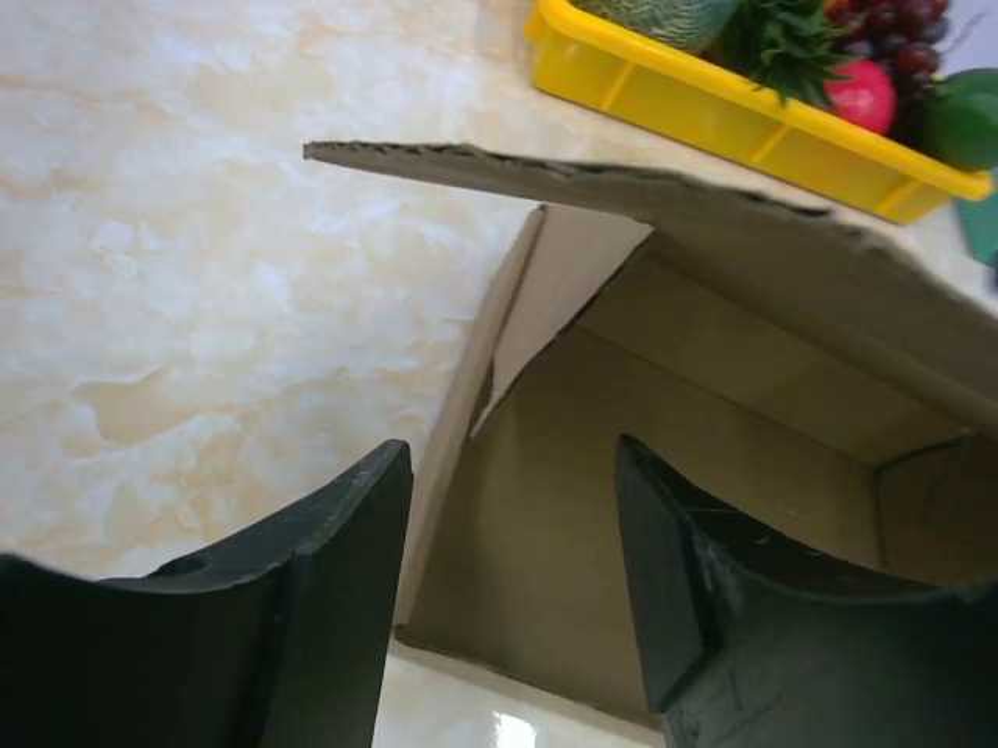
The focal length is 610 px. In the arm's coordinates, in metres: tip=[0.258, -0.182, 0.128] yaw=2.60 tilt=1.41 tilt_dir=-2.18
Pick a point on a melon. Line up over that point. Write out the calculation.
Melon: at (688, 24)
Spot straight below the gripper: (400, 556)
Error right in the picture: about 0.130 m
Error up in the picture: about 0.316 m
Picture right, in the arm's axes = (cos(yaw), sin(yaw)) = (cos(2.60), sin(2.60)) = (-0.857, 0.516)
Picture up, in the arm's axes = (-sin(yaw), cos(yaw)) = (-0.516, -0.857)
Move = error right * picture right + error up * picture up = 0.130 * (-0.857, 0.516) + 0.316 * (-0.516, -0.857) = (-0.274, -0.204) m
New position = tip + move = (0.258, -0.182) + (-0.274, -0.204) = (-0.016, -0.386) m
Length of the move = sqrt((-0.274)^2 + (-0.204)^2) = 0.342 m
Already lined up (within 0.02 m)? 0.342 >= 0.02, so no
